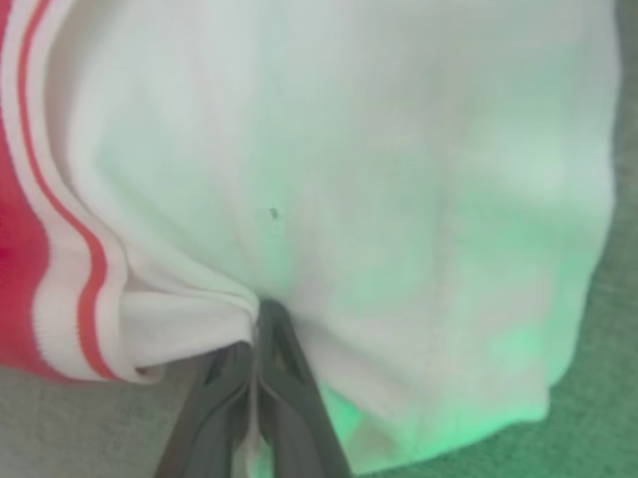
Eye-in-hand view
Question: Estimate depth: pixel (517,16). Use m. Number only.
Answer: 0.078

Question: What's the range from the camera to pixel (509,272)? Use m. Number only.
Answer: 0.089

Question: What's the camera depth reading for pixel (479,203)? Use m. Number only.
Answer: 0.087

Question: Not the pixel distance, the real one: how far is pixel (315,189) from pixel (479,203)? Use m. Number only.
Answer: 0.030

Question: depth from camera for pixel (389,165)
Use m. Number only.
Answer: 0.089

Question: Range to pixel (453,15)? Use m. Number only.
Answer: 0.078

